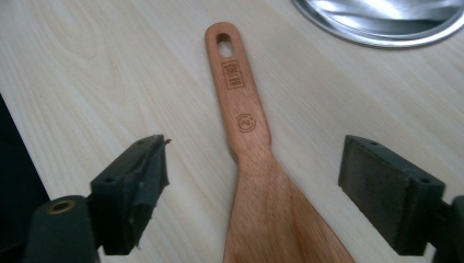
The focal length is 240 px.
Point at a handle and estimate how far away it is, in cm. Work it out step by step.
Position in the image: (248, 134)
Edge pixels: (217, 94), (254, 85)
Size in pixels = sqrt((254 - 217)^2 + (94 - 85)^2) = 38 px
Physical size: about 2.3 cm
Distance = focal length * physical size / size in pixels = 240 * 2.3 / 38 = 14.5 cm
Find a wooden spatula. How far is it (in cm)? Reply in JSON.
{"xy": [279, 232], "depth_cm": 12.0}
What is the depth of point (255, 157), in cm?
13.1
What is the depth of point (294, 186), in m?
0.127
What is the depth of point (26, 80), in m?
0.164
